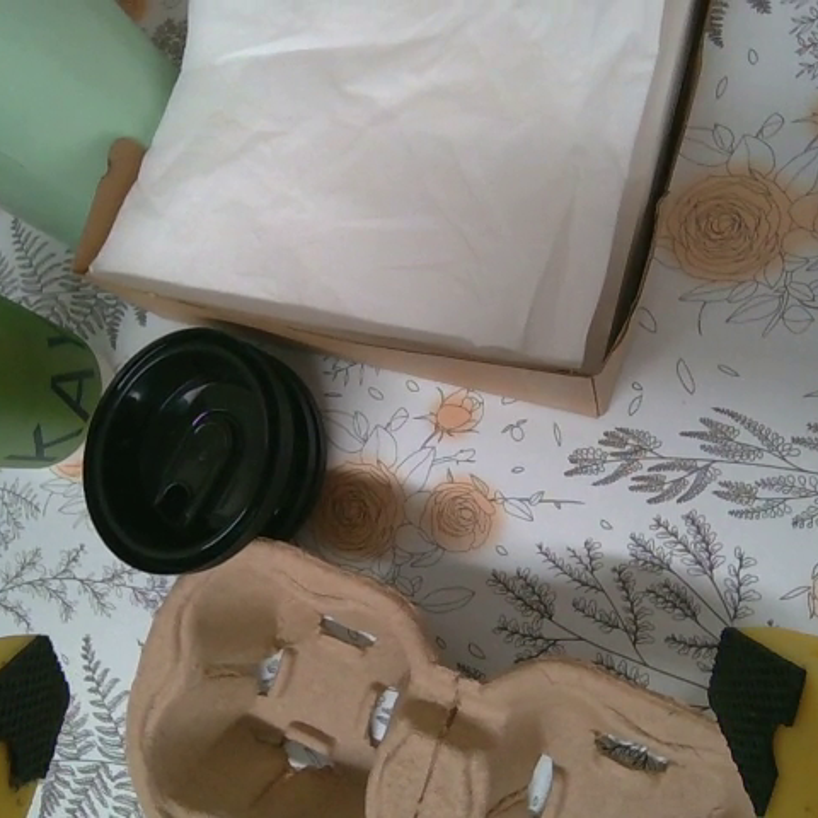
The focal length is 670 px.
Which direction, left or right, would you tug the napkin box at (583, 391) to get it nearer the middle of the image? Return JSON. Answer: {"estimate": "left"}
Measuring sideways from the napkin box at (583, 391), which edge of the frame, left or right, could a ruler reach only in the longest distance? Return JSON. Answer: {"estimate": "left"}
